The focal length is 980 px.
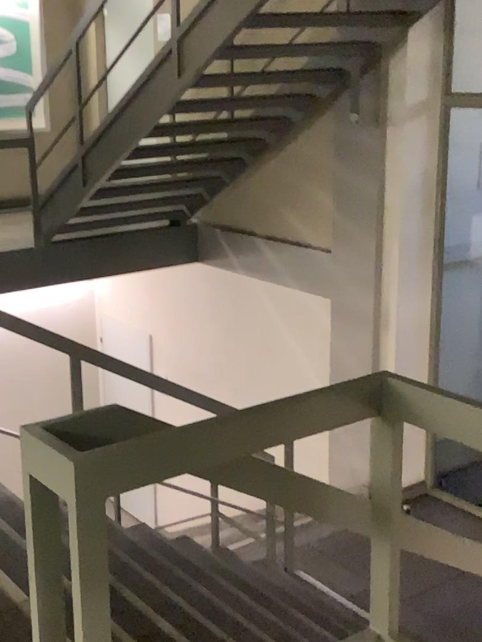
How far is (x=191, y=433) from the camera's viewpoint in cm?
173

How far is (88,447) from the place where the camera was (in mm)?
1718

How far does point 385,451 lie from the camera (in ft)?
6.51

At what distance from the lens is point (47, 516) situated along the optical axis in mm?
1736

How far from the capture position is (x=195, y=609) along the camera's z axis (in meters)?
3.94

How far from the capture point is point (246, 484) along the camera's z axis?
1.80 m

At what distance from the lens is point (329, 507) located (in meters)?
2.09
